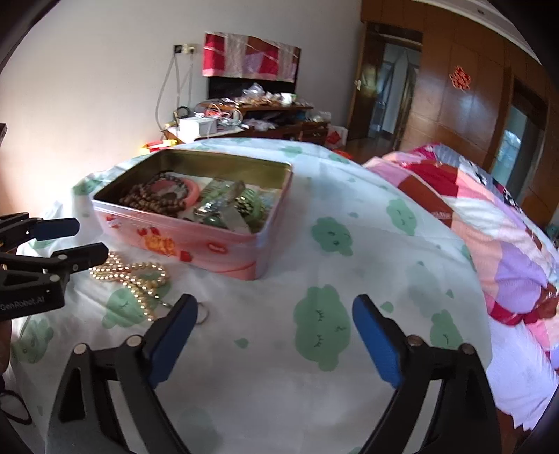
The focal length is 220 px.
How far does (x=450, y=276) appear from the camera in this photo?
176mm

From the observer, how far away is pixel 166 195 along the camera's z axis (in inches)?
9.97

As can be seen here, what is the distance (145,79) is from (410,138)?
303.4cm

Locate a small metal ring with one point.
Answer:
[202,313]

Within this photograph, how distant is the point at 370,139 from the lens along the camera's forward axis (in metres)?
3.43

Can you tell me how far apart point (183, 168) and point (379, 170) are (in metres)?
0.50

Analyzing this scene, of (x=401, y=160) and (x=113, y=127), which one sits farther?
(x=113, y=127)

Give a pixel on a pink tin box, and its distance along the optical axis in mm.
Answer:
[217, 246], 153 mm

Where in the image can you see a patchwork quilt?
(489, 224)

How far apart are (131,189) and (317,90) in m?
2.46

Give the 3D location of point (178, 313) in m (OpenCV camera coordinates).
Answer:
(-0.043, 0.034, 0.086)

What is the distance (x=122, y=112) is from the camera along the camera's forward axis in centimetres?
95.9

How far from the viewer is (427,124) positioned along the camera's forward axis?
6.382ft

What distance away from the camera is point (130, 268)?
0.504ft

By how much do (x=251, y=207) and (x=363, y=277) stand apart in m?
0.13

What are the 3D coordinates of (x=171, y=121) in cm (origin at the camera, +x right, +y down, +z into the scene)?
(-73.0, -84.4, 125.3)

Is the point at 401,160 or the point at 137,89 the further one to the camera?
the point at 137,89

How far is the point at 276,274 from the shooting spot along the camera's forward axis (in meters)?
0.18

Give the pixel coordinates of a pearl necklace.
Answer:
(135, 278)

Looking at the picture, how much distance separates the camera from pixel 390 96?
3.43 metres

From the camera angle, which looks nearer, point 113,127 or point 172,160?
point 172,160
